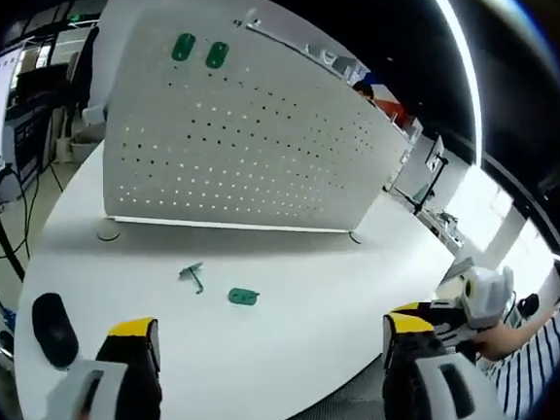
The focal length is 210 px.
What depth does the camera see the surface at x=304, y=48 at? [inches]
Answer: 74.8 in
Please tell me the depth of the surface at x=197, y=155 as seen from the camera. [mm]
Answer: 312 mm
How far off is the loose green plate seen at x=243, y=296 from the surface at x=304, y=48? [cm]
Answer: 266.9 cm
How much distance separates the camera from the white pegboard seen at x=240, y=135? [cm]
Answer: 32.5 cm
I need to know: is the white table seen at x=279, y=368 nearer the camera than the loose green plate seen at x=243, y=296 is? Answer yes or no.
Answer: yes
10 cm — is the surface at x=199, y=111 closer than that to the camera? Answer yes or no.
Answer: no
